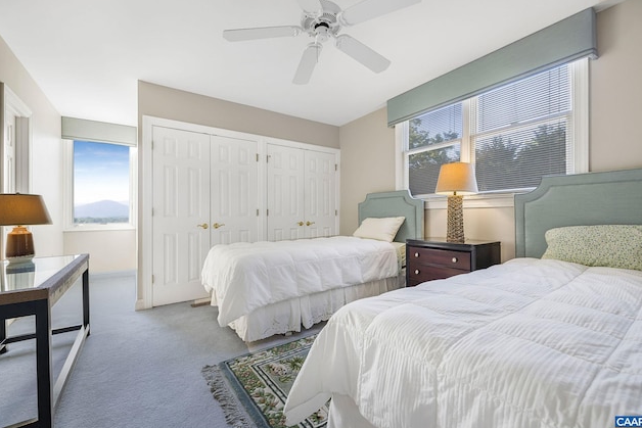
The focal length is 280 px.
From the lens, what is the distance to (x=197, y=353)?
2.11 metres

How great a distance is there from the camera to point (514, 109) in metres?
2.64

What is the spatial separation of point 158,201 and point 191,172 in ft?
1.70

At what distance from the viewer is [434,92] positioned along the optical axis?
123 inches

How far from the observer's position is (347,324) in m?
1.07

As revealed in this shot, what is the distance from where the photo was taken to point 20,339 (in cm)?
211

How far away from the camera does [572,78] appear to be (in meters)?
2.24

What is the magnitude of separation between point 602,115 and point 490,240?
1293 mm

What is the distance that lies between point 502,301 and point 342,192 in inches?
148

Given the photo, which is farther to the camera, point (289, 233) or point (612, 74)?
point (289, 233)

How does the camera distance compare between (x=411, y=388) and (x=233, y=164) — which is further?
(x=233, y=164)

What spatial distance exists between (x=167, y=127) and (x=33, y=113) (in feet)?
4.66

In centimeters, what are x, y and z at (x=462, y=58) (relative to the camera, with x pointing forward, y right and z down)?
(274, 141, -155)

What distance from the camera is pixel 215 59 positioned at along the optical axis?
278 centimetres

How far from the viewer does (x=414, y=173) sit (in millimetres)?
3607

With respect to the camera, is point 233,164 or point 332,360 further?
point 233,164

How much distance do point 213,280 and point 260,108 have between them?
259 centimetres

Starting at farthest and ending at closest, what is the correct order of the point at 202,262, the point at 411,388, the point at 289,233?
the point at 289,233
the point at 202,262
the point at 411,388

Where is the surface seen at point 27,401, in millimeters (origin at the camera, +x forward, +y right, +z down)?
(1586, -1681, 1076)

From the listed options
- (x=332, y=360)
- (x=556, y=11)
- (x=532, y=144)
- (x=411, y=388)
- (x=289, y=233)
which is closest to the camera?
(x=411, y=388)

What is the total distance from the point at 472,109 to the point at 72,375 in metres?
4.08

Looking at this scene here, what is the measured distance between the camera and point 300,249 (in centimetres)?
261

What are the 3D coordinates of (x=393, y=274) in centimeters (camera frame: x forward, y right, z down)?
(305, 80, 67)
